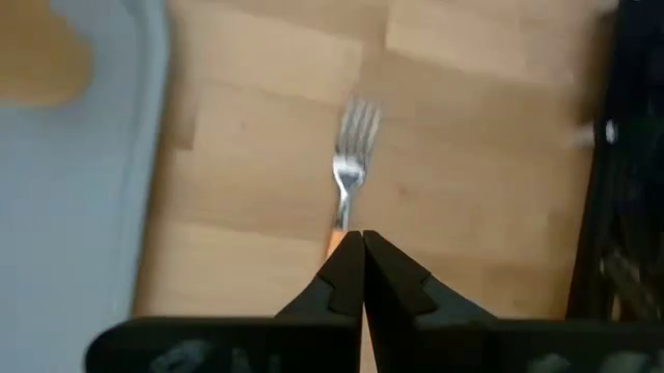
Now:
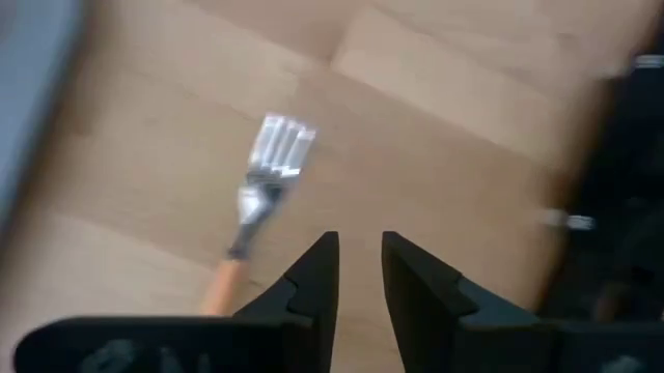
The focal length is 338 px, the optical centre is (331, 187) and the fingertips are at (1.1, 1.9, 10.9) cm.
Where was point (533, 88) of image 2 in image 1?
[542, 29]
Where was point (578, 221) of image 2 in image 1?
[609, 127]
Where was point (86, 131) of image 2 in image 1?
[187, 145]
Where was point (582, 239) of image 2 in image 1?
[611, 147]
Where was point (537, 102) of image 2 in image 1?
[548, 38]
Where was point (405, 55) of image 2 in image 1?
[439, 23]
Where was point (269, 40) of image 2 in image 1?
[327, 34]
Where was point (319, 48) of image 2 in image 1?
[370, 32]
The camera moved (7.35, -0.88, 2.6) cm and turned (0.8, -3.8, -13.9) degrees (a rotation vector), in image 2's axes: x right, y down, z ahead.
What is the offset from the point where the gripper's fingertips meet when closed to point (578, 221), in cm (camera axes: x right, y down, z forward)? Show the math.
Same point in image 1: (609, 127)
Lens distortion: small
With the camera's turn undone = (609, 127) rotated by (-0.8, 3.8, 13.9) degrees = (655, 204)
Disparity in x = 655 - 578 = 77 px
Pixels from centre = 655 - 331 = 324 px
Depth = (focal length * move right - pixels from centre * move ahead) / disparity = (338 * 7.35 - 324 * 2.6) / 77 = (2484.3 - 842.4) / 77 = 1641.9 / 77 = 21.3 cm
Right of the camera ~ 15.8 cm
Down from the camera ~ 2.1 cm
Offset = (right, down, depth) - fingertips = (15.8, 2.1, 21.3) - (1.1, 1.9, 10.9) = (14.7, 0.2, 10.4) cm
Would the fingertips close on that exact spot? no
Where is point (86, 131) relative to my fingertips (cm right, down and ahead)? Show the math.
Same point in image 1: (187, 145)
Lens distortion: small
With the camera's turn undone = (187, 145) rotated by (-0.8, 3.8, 13.9) degrees = (226, 121)
Disparity in x = 226 - 86 = 140 px
Pixels from centre = 226 - 331 = -105 px
Depth = (focal length * move right - pixels from centre * move ahead) / disparity = (338 * 7.35 - (-105) * 2.6) / 140 = (2484.3 - (-273)) / 140 = 2757.3 / 140 = 19.7 cm
Right of the camera ~ -14.5 cm
Down from the camera ~ -3.3 cm
Offset = (right, down, depth) - fingertips = (-14.5, -3.3, 19.7) - (1.1, 1.9, 10.9) = (-15.6, -5.2, 8.8) cm
Would the fingertips close on that exact spot? no
